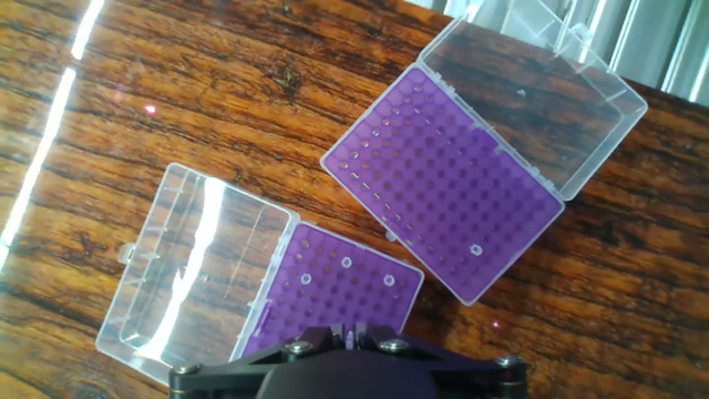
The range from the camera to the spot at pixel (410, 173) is 29.1 cm.
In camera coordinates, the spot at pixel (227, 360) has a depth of 33.1 cm.
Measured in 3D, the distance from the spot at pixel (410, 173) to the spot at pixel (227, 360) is 17.3 cm.
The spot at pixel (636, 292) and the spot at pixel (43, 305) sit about 39.3 cm from each other.
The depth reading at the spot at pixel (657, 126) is 33.7 cm.
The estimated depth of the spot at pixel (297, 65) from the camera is 33.4 cm.
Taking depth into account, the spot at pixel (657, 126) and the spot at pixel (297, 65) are 24.4 cm apart.
